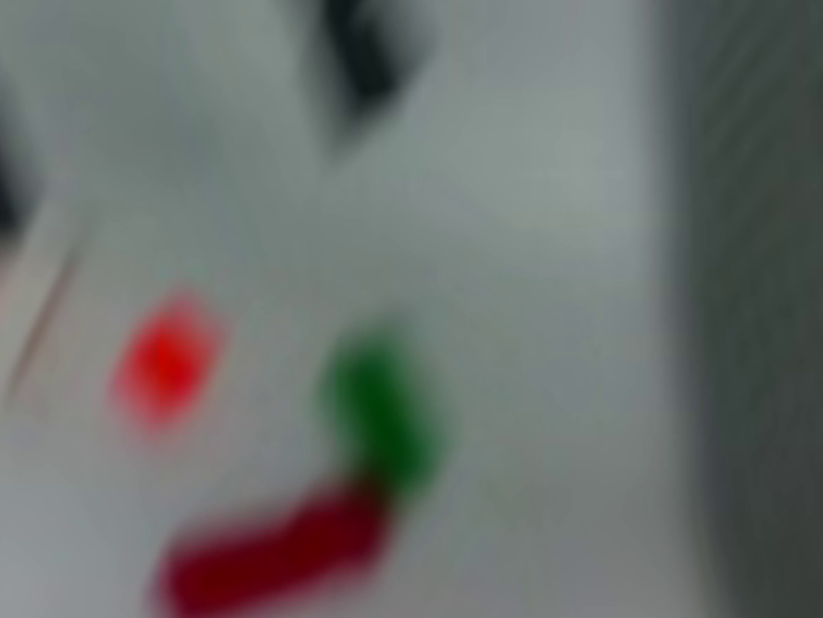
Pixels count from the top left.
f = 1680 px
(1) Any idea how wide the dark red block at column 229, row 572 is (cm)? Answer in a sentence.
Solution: The estimated width of the dark red block at column 229, row 572 is 1.8 centimeters.
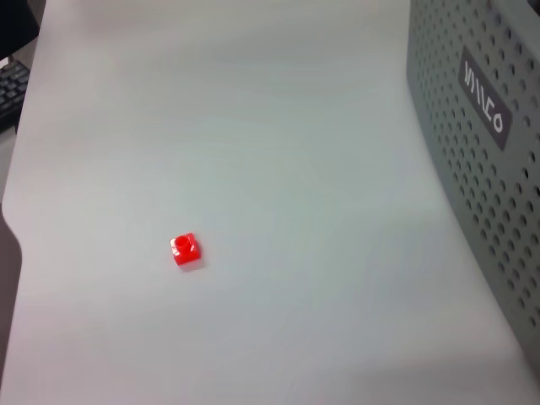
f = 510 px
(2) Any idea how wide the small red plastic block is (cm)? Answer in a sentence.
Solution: The estimated width of the small red plastic block is 1.6 centimeters.
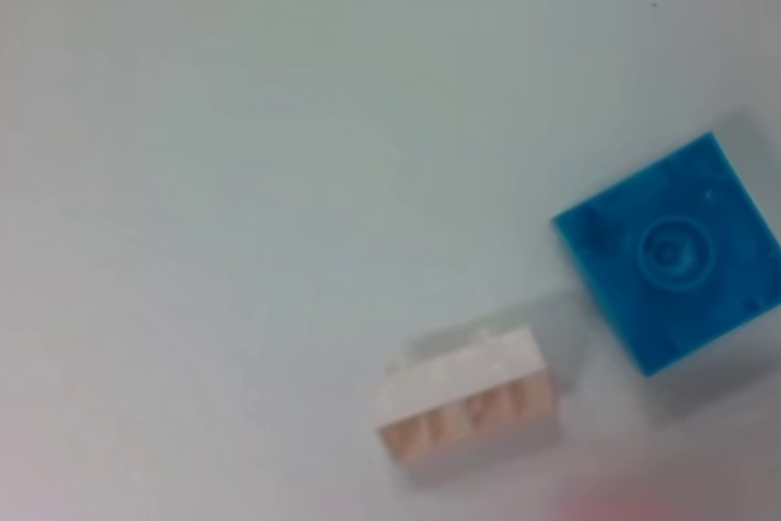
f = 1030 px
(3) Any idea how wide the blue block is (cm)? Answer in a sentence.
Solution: The estimated width of the blue block is 3.2 centimeters.
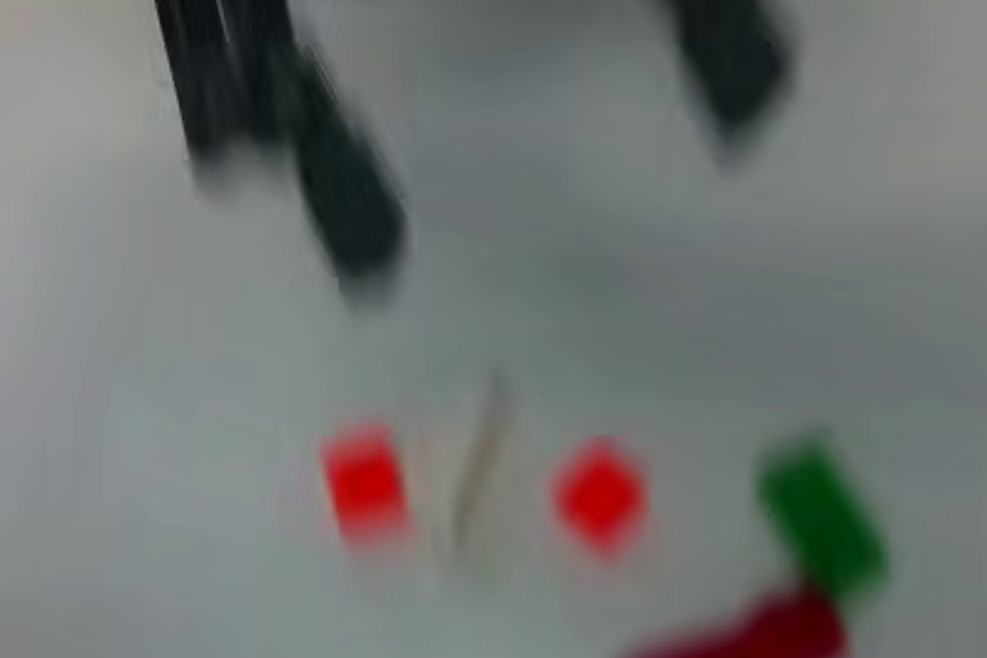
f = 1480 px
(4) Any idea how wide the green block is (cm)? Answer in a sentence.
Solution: The estimated width of the green block is 1.8 centimeters.
